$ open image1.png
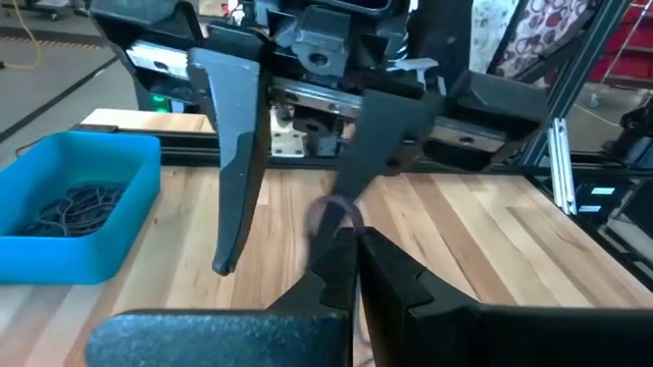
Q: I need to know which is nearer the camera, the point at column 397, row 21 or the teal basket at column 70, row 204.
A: The point at column 397, row 21.
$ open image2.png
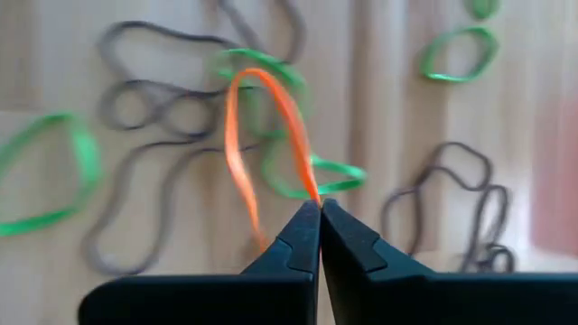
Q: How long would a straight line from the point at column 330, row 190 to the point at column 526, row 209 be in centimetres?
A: Roughly 19.7 cm.
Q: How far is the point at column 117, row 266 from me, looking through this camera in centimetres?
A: Roughly 16.7 cm.
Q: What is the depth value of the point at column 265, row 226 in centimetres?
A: Roughly 19.2 cm.
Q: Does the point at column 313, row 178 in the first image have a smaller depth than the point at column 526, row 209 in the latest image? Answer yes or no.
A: No.
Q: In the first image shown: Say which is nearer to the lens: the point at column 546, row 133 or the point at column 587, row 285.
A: The point at column 587, row 285.
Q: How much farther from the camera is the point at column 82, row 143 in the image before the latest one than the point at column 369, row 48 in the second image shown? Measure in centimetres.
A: 20.0 cm.
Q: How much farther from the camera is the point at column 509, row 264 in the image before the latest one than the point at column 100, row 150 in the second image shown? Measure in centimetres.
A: 23.7 cm.
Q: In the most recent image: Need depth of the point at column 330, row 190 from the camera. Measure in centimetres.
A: Roughly 20.4 cm.
